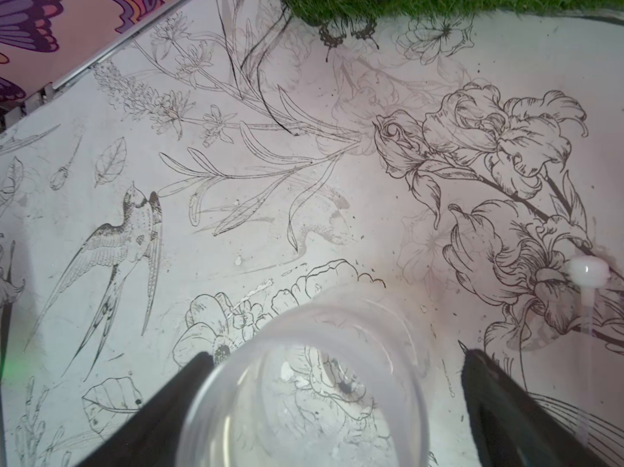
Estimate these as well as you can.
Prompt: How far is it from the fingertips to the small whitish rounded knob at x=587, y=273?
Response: 0.155 meters.

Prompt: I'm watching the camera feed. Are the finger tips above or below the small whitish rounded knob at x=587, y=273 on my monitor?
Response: Below.

